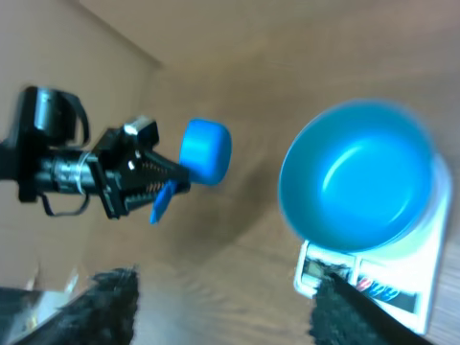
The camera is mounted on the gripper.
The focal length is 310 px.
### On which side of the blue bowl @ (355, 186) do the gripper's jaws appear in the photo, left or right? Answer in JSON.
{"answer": "left"}

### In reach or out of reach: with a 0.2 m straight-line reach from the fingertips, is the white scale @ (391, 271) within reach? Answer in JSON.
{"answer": false}

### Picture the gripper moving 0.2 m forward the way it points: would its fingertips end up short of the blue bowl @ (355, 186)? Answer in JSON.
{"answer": true}

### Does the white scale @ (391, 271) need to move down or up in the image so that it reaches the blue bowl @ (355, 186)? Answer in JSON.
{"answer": "up"}

